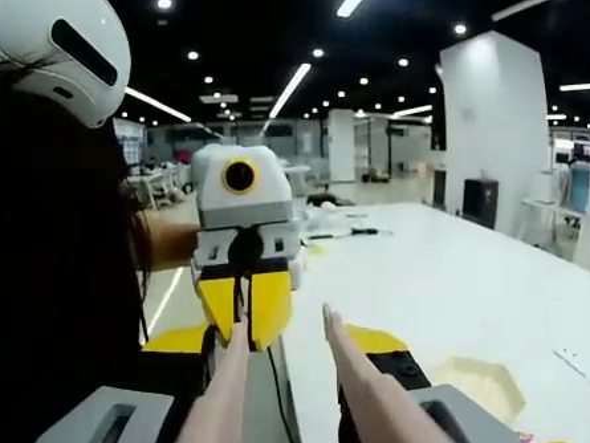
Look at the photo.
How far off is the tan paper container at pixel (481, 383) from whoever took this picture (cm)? Roughly 36.4 cm.
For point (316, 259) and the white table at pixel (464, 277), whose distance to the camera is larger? My answer is point (316, 259).
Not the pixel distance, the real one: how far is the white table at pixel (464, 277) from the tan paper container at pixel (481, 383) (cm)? It comes to 49.2 cm.
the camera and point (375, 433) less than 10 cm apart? yep
